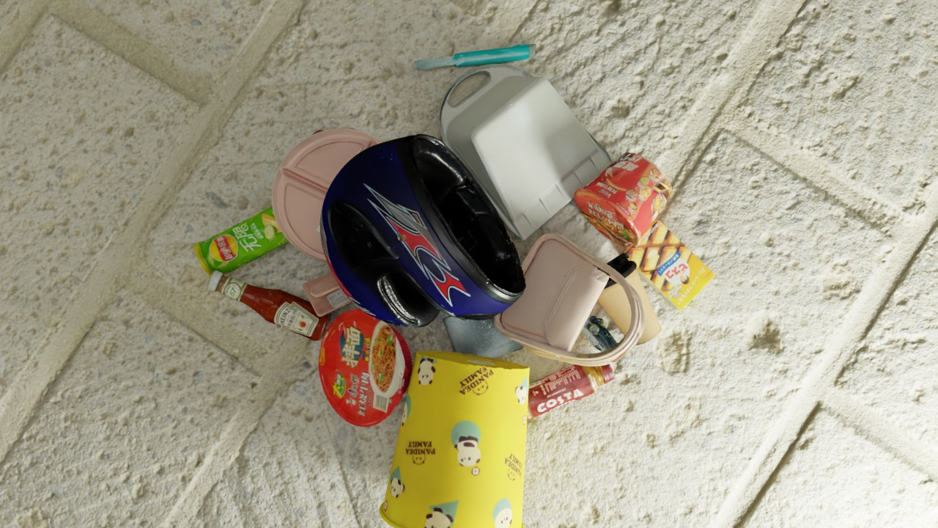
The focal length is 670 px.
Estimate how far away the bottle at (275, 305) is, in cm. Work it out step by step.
Edge pixels: (210, 276), (324, 328)
Real size ~ 21.1 cm
Apparent size = sqrt((324 - 210)**2 + (328 - 276)**2) = 125 px
Depth = focal length * real size / apparent size = 670 * 21.1 / 125 = 113.1 cm
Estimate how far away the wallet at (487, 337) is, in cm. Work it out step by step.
Edge pixels: (450, 342), (521, 346)
Real size ~ 12.4 cm
Apparent size = sqrt((521 - 450)**2 + (346 - 342)**2) = 71 px
Depth = focal length * real size / apparent size = 670 * 12.4 / 71 = 117.0 cm
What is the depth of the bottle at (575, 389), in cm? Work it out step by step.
Edge pixels: (528, 401), (611, 367)
Real size ~ 15.4 cm
Apparent size = sqrt((611 - 528)**2 + (401 - 367)**2) = 90 px
Depth = focal length * real size / apparent size = 670 * 15.4 / 90 = 114.6 cm
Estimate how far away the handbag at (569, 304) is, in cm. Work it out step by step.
Edge pixels: (522, 265), (642, 334)
Real size ~ 22.2 cm
Apparent size = sqrt((642 - 522)**2 + (334 - 265)**2) = 138 px
Depth = focal length * real size / apparent size = 670 * 22.2 / 138 = 107.8 cm
